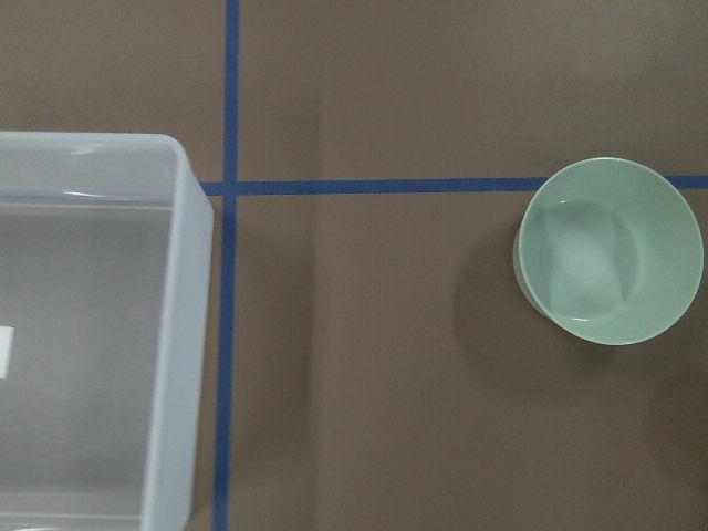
### How far is pixel <163, 58> from where the picture was taken? Use millimeters. Roughly is fine.
about 360 millimetres

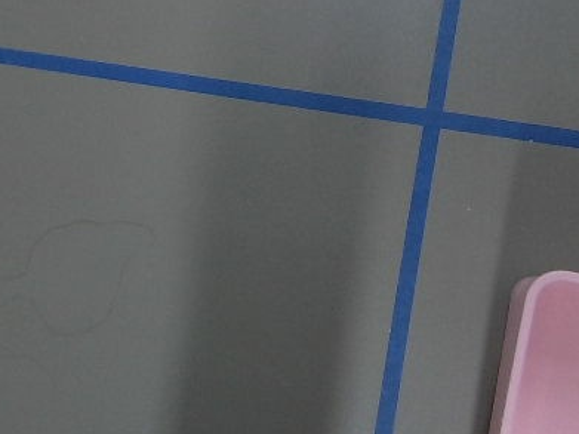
### How far is pixel <54, 354> from where the picture was taken? Use millimeters. Roughly is fine.
about 427 millimetres

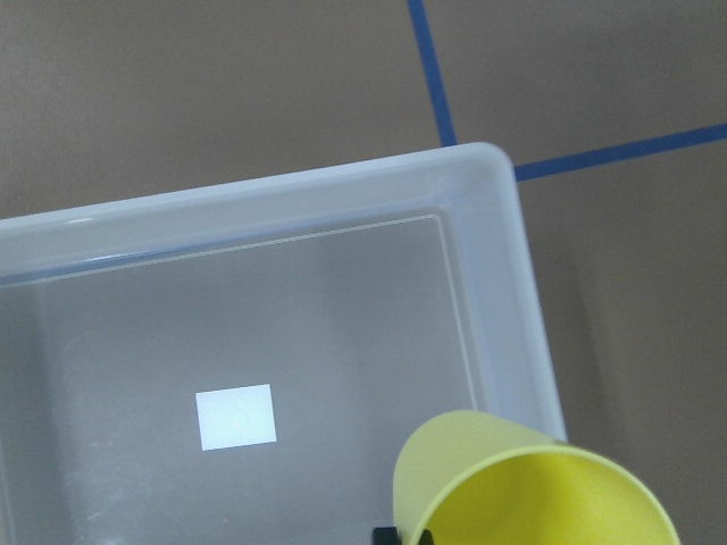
### How far is pixel <302, 92> from where the picture was taken? Use millimeters. Roughly is fine.
about 332 millimetres

